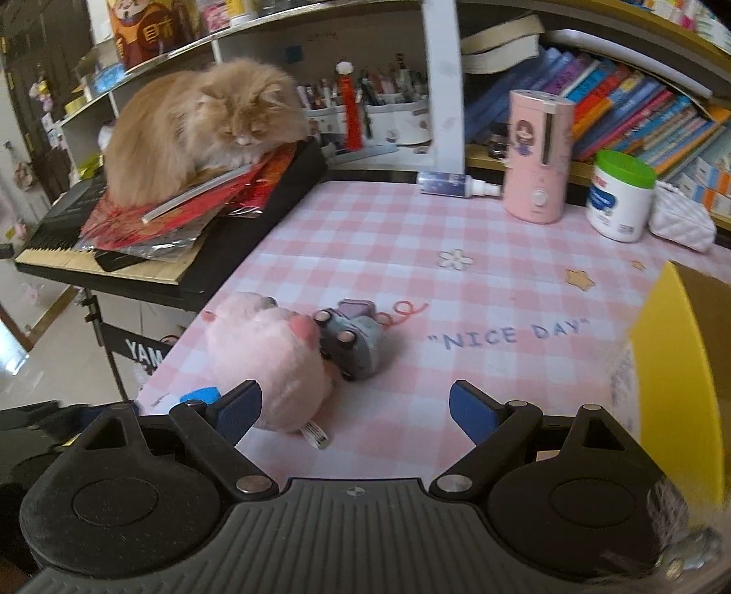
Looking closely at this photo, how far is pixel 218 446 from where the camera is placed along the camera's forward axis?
0.07 metres

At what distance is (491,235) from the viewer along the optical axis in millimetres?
381

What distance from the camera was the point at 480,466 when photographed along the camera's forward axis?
6.1 cm

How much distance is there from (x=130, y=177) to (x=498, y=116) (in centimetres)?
58.7

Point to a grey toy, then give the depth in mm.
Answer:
(357, 341), 240 mm

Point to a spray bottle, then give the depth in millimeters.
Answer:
[452,183], 441 millimeters

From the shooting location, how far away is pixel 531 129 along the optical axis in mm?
317

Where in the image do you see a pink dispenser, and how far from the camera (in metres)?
(539, 156), 0.329 metres

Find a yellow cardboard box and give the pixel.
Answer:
(676, 366)

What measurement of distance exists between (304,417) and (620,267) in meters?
0.38

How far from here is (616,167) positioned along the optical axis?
0.30 meters

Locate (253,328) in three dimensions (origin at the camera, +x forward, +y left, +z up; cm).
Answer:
(20.8, 6.1, -1.5)

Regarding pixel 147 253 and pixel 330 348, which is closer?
pixel 330 348

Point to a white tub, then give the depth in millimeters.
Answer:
(622, 201), 310 millimeters

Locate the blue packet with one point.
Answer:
(201, 394)

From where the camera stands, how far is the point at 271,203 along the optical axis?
1.468 feet

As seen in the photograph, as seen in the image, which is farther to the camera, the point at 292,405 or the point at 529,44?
the point at 529,44

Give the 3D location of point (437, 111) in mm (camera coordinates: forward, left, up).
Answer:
(414, -120, 269)

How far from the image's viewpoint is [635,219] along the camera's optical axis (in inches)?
12.31

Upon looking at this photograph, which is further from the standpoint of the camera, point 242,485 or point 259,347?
point 259,347

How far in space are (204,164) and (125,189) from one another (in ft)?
0.46

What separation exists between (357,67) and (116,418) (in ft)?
2.58

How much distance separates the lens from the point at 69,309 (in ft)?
5.71
